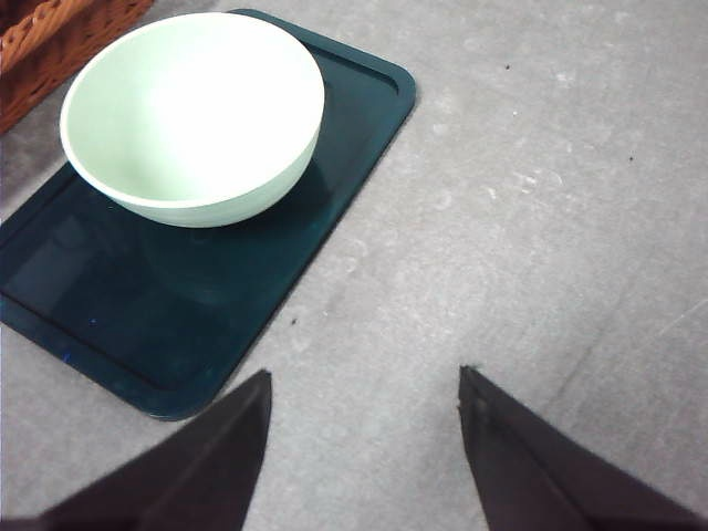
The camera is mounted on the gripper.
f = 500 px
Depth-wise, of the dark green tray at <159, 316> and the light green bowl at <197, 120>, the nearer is the dark green tray.
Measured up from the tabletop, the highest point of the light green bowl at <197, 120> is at 62 millimetres.
